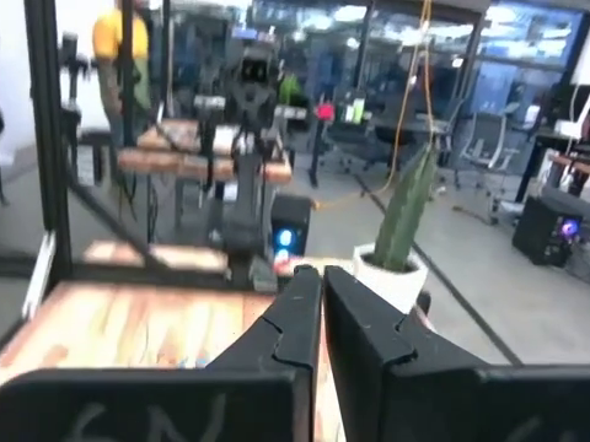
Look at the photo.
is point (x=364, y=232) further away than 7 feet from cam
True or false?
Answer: true
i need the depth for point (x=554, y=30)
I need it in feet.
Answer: around 14.4 feet
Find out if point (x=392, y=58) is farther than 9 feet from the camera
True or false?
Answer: true
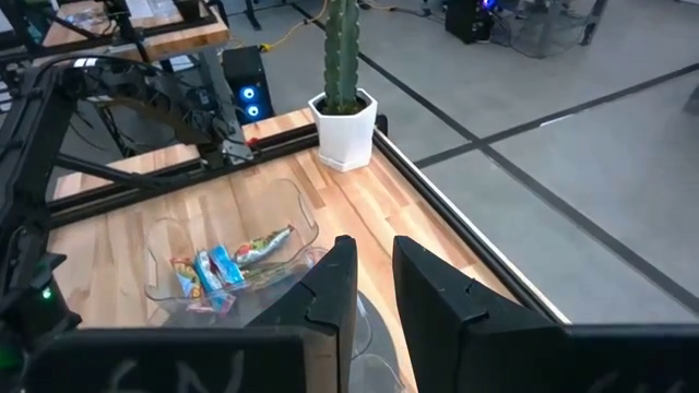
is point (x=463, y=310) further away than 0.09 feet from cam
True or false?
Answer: true
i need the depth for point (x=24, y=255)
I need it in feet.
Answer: around 1.1 feet
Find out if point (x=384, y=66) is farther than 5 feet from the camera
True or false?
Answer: true
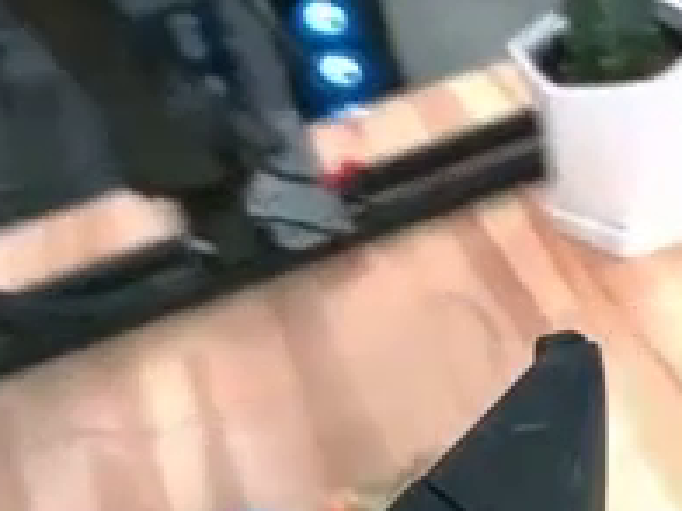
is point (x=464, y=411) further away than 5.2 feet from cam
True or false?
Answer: false
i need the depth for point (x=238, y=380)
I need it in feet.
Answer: around 2.6 feet
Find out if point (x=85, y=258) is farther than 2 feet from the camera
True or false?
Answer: true
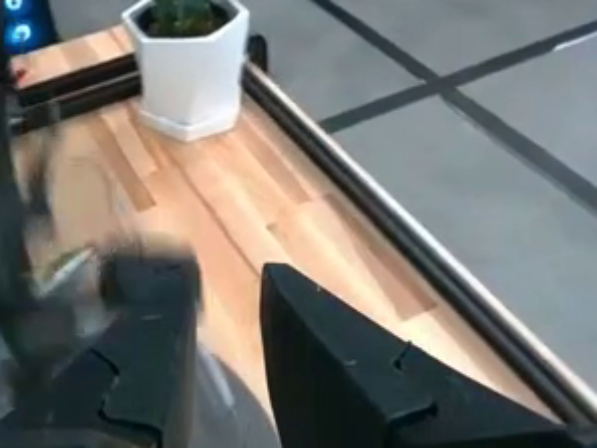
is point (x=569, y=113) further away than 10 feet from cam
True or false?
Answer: false
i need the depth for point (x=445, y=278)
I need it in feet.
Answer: around 2.1 feet
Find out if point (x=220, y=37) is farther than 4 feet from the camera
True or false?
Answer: false
